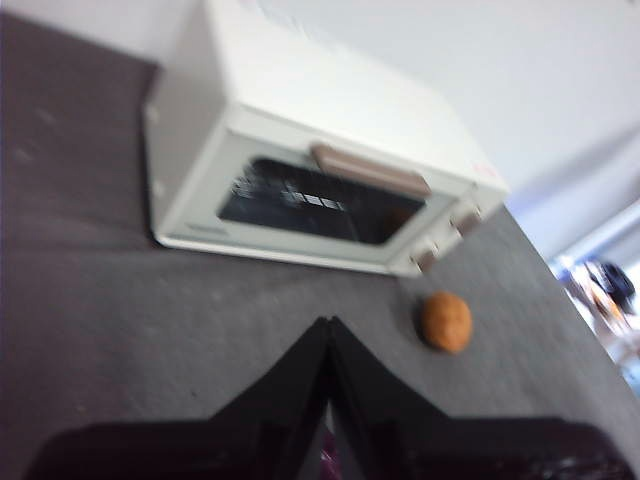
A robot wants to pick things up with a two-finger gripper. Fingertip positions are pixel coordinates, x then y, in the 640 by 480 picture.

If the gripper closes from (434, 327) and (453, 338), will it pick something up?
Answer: No

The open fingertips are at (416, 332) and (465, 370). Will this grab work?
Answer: No

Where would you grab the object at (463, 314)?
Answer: [[416, 301], [469, 341]]

